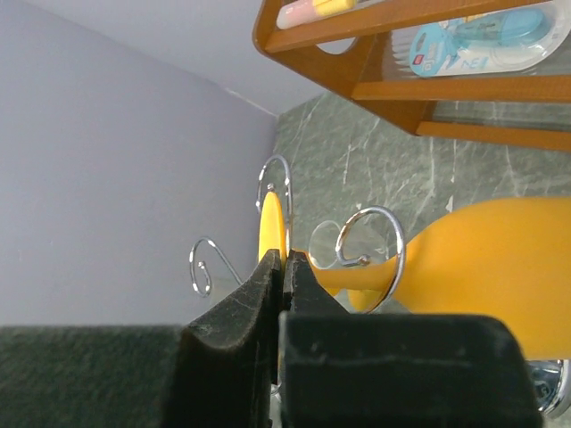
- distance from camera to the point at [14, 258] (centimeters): 67.7
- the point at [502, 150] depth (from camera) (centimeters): 47.7
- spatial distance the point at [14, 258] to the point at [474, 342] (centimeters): 80.5
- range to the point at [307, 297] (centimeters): 9.5
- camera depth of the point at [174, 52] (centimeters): 81.7
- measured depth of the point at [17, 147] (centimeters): 69.2
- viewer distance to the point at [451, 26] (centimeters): 39.0
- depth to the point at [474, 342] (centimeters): 3.2
